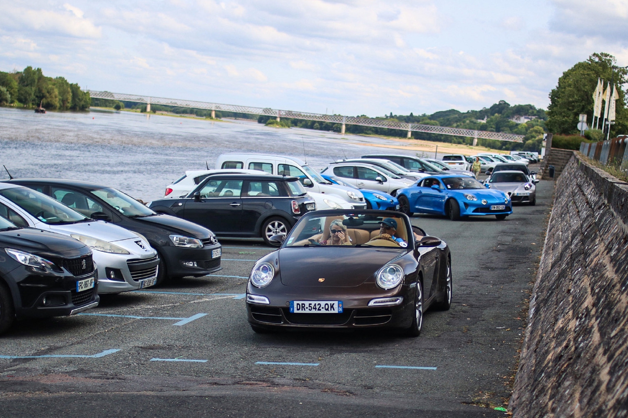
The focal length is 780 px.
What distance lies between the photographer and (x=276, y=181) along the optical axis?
17.8 m

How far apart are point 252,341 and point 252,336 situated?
0.80 ft

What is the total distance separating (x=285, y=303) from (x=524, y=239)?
486 inches

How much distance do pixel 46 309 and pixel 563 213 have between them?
27.7 feet

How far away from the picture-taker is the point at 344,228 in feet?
30.0

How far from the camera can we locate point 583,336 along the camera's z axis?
174 inches

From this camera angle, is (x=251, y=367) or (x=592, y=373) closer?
(x=592, y=373)

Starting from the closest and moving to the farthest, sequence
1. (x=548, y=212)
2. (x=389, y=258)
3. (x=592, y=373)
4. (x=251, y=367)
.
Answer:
(x=592, y=373)
(x=251, y=367)
(x=389, y=258)
(x=548, y=212)

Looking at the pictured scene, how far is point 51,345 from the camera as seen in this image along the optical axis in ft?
26.0

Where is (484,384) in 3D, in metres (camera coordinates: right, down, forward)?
(1.35, 1.39, 6.19)

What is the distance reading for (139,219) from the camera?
12256 mm

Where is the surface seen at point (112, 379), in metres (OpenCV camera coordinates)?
(-1.65, 1.39, 6.35)

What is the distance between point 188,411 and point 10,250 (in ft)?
13.2

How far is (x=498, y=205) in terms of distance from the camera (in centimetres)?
2449

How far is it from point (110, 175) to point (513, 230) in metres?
35.4

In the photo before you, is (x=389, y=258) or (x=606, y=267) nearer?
(x=606, y=267)

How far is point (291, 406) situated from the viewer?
5.45 meters

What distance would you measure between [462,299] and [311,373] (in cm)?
479

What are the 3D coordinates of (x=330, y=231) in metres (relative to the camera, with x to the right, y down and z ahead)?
(0.19, 0.27, 9.10)

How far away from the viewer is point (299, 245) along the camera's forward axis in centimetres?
897

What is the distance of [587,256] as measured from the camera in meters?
6.08

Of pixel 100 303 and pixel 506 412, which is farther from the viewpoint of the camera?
pixel 100 303

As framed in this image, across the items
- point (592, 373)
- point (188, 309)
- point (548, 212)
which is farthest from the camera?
point (548, 212)
